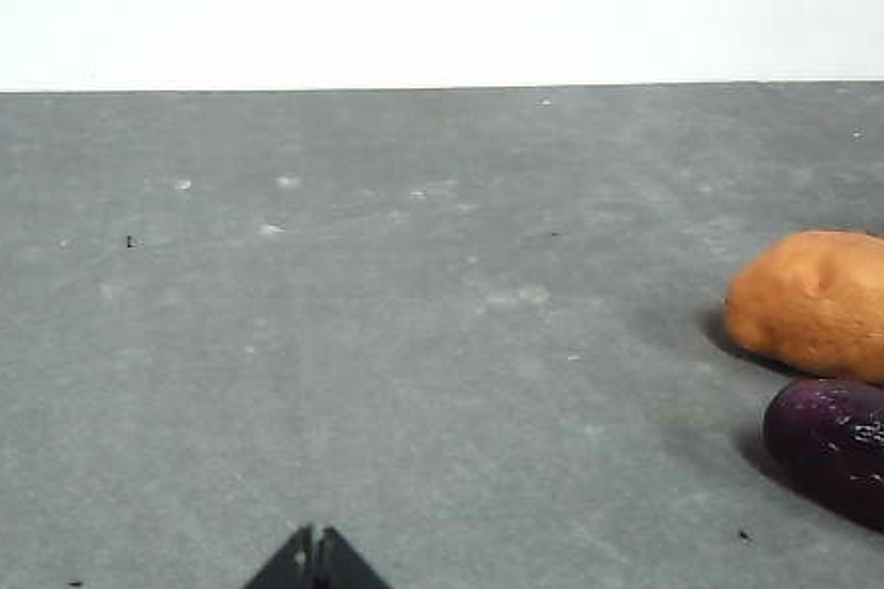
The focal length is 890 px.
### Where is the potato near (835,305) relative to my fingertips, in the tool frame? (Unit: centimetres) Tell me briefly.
You'd move 20.5 cm right, 2.5 cm down and 22.5 cm forward.

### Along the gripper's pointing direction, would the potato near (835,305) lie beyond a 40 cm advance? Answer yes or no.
no

